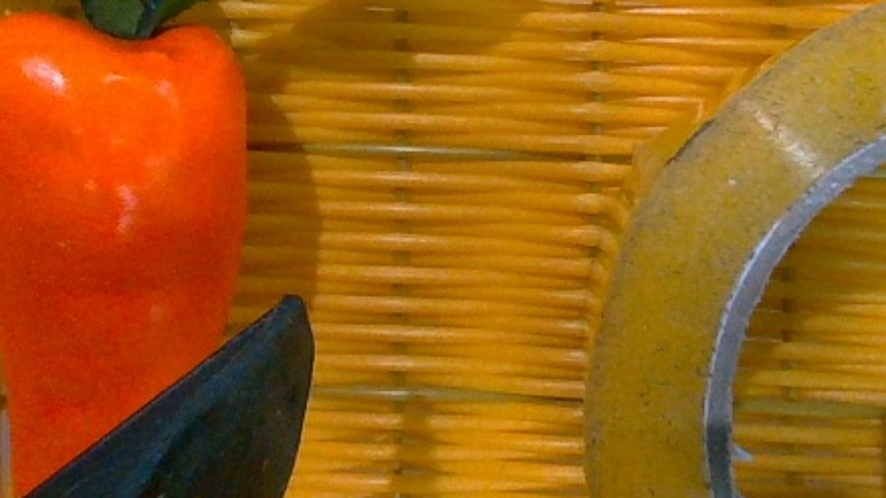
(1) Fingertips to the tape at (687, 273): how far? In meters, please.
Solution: 0.013 meters in a straight line.
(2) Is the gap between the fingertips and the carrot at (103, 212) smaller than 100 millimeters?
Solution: Yes
